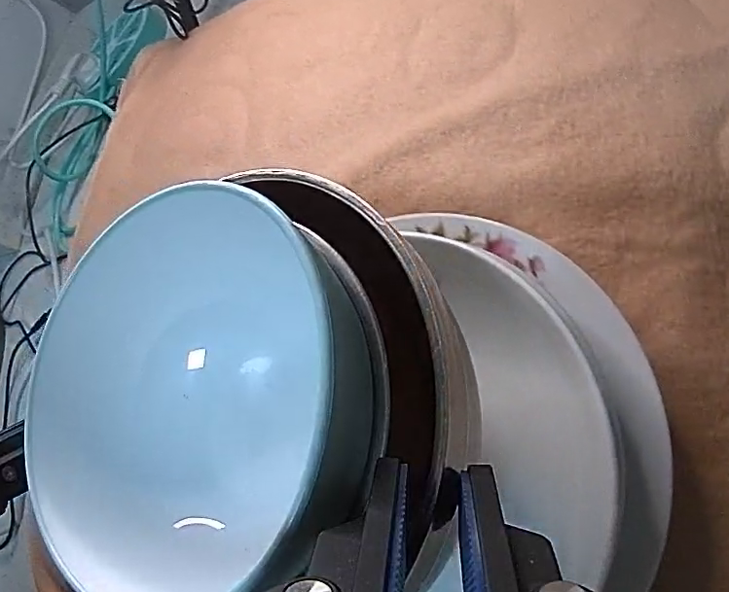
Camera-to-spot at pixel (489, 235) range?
around 217 millimeters

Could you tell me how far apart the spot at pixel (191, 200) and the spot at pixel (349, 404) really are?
around 70 millimeters

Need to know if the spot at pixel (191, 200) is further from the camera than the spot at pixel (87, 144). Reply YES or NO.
NO

